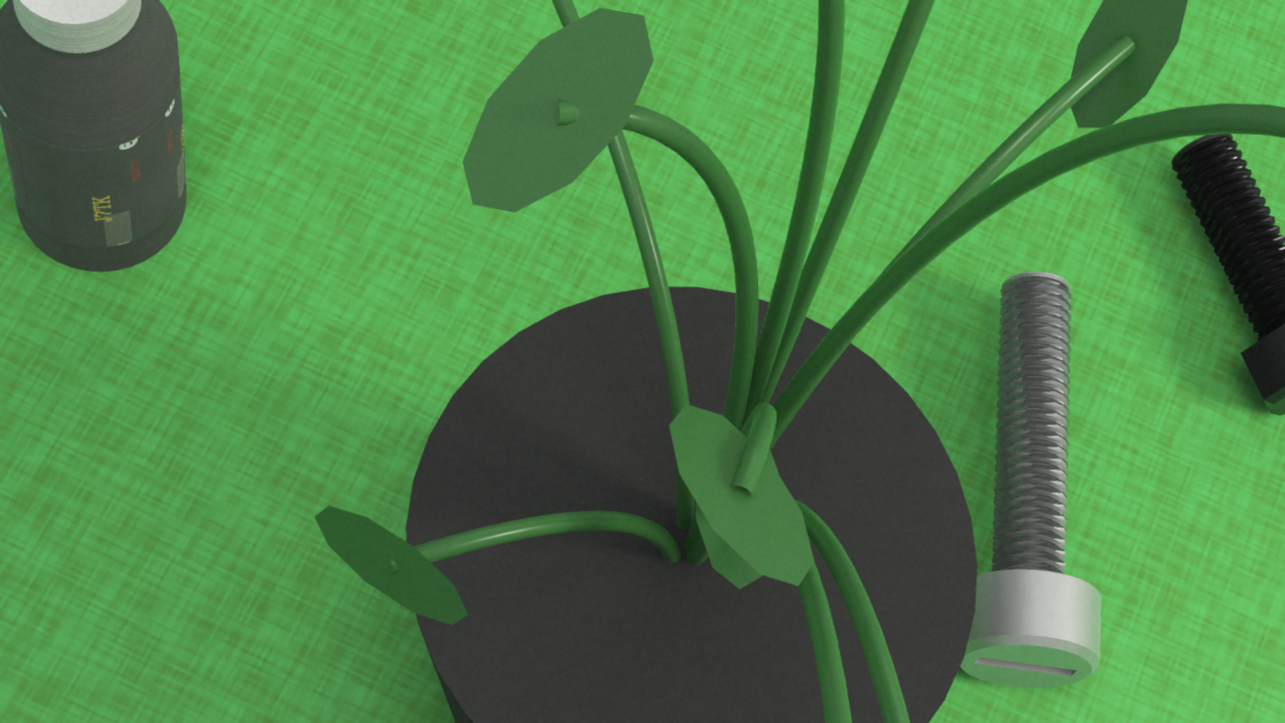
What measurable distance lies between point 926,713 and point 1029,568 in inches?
4.76

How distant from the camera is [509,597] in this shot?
534mm

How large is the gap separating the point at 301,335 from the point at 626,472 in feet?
0.522

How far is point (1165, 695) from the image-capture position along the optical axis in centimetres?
66.9

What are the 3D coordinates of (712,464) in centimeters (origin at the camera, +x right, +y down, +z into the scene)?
(1.1, 1.7, 40.4)

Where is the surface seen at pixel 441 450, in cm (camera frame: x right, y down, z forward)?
(-4.4, 2.0, 54.5)

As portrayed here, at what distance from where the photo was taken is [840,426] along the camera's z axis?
561 millimetres

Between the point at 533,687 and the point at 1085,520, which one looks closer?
the point at 533,687

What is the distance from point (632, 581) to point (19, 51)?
200mm

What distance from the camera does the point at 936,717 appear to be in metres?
0.657

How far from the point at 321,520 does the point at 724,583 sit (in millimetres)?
102

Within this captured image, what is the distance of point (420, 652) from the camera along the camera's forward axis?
64.5cm

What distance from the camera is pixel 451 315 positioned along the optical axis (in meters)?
0.686

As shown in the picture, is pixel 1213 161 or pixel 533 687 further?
pixel 1213 161

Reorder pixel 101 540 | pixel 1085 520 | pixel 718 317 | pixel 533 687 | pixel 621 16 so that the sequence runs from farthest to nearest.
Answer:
1. pixel 1085 520
2. pixel 101 540
3. pixel 718 317
4. pixel 533 687
5. pixel 621 16

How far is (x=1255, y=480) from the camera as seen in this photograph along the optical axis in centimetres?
69.9

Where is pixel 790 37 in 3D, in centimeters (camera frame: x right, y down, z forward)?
(4.4, -9.7, 73.9)

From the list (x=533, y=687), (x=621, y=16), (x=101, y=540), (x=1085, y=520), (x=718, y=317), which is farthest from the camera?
(x=1085, y=520)

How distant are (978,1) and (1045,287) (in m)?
0.113

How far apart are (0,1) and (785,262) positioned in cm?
36.0

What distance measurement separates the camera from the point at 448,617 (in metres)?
0.470

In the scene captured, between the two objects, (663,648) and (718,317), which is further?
(718,317)

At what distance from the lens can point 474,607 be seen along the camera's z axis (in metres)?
0.532
